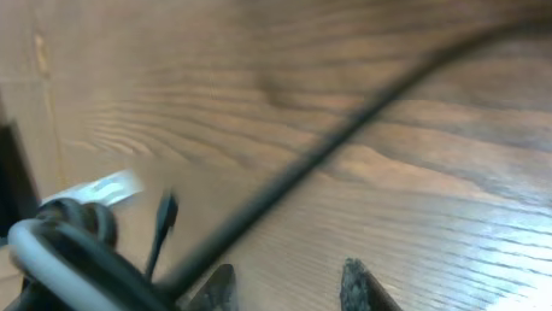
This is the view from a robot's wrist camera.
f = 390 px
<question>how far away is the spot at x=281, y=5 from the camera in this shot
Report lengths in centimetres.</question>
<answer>23.1 centimetres</answer>
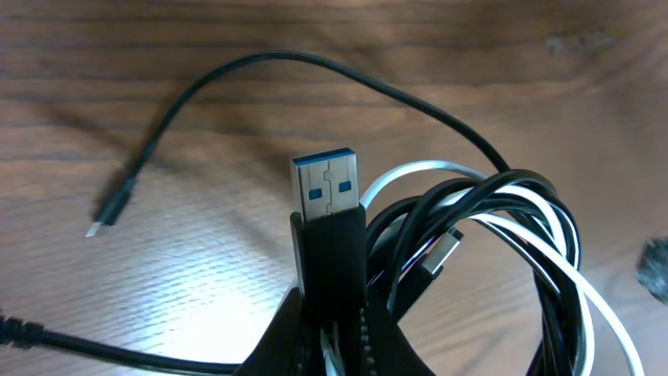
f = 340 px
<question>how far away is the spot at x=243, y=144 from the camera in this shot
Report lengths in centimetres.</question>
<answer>18.6 centimetres</answer>
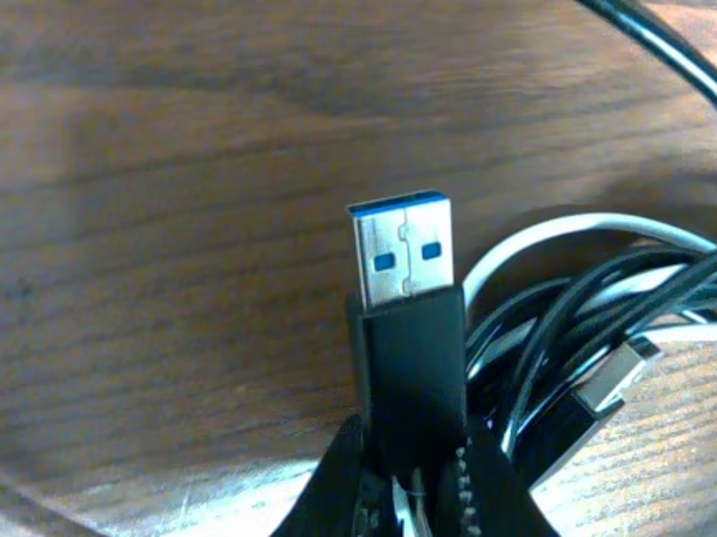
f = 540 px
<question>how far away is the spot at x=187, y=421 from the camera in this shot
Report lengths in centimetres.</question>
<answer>9.7 centimetres</answer>
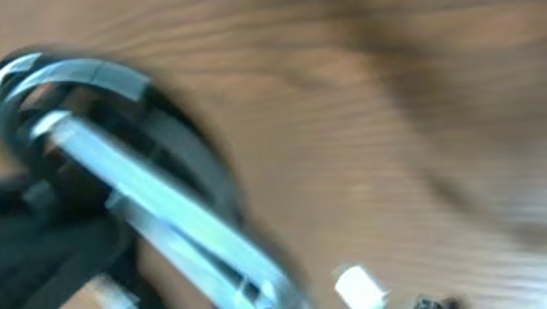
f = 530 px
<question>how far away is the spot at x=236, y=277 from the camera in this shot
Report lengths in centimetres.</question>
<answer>14.0 centimetres</answer>
